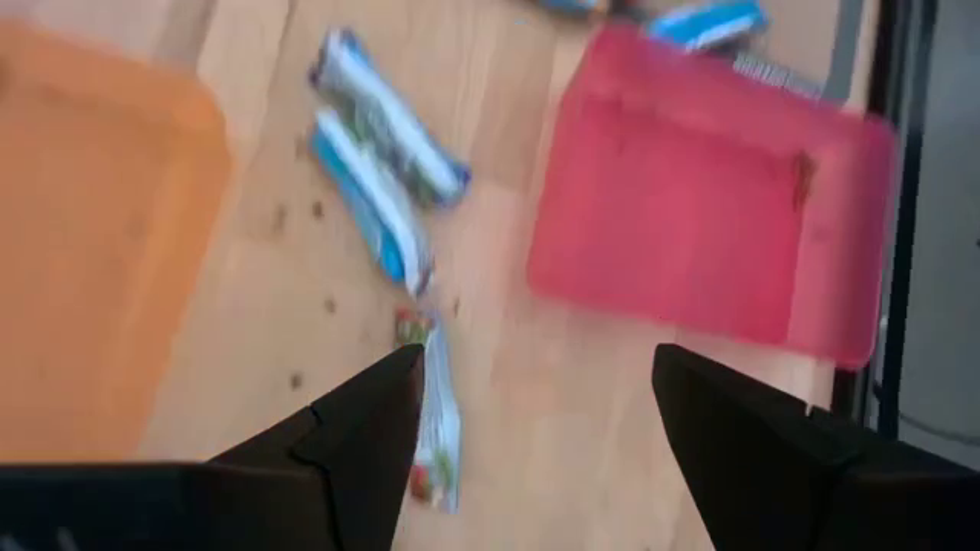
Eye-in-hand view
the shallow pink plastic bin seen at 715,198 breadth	25.3 centimetres
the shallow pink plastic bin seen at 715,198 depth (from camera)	40.7 centimetres
